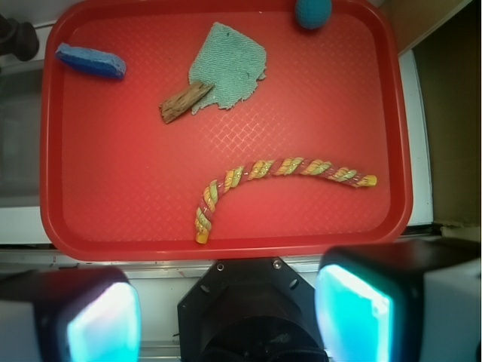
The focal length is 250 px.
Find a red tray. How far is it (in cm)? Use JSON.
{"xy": [126, 176], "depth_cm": 26.8}
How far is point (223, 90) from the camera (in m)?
0.274
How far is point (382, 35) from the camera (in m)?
0.276
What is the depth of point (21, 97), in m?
0.271
